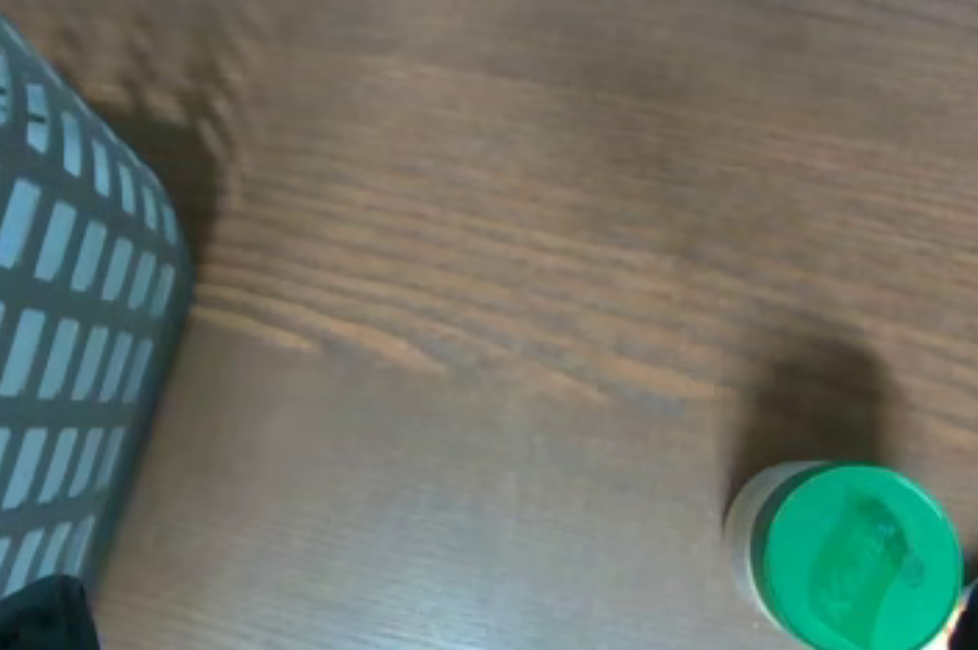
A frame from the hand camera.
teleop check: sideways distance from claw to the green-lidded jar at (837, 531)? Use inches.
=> Roughly 4.3 inches to the right for the green-lidded jar at (837, 531).
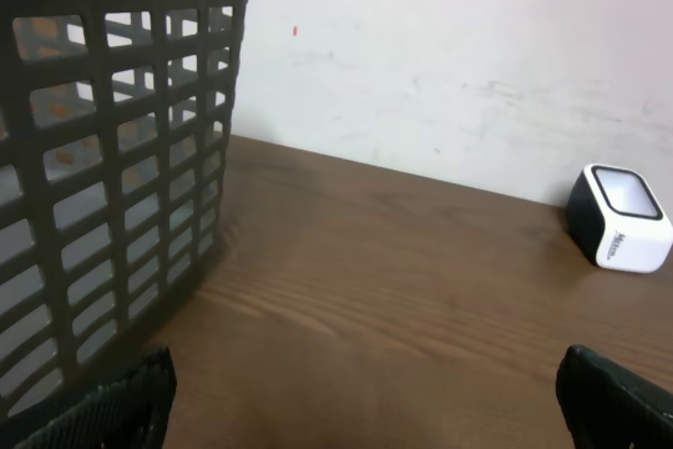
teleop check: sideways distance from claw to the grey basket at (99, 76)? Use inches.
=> Roughly 4.1 inches to the left for the grey basket at (99, 76).
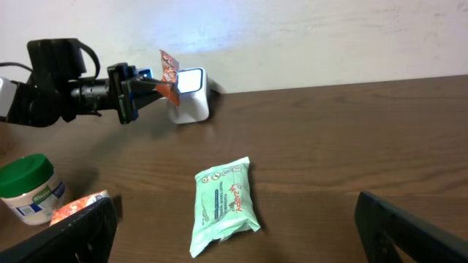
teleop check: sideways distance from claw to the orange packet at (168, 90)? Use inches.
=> Roughly 4.4 inches to the left for the orange packet at (168, 90).
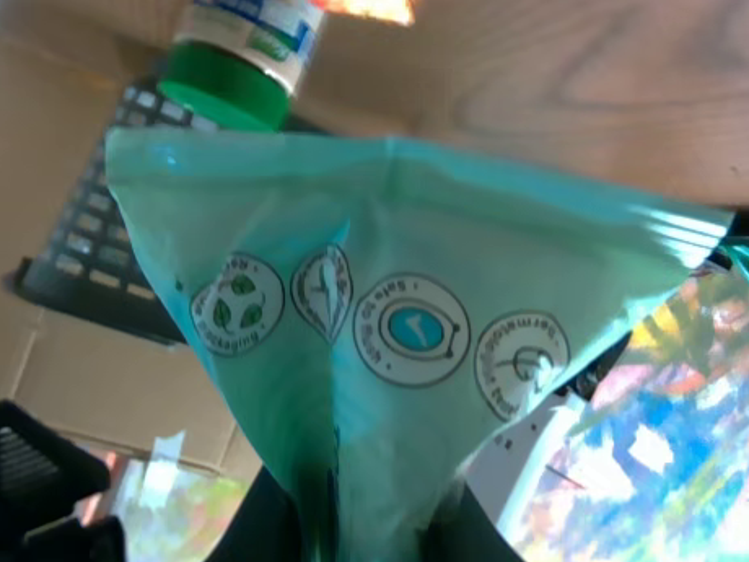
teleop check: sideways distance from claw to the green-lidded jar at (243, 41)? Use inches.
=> Roughly 2.0 inches to the left for the green-lidded jar at (243, 41).
